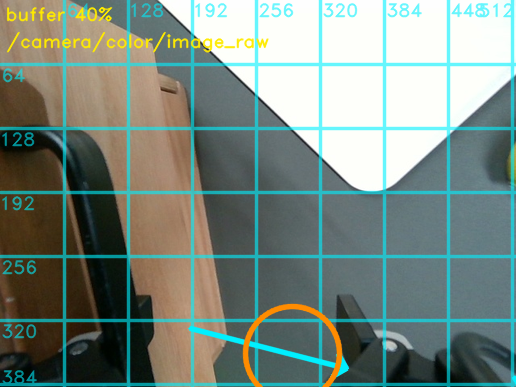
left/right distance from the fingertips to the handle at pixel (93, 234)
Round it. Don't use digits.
Left by five centimetres.
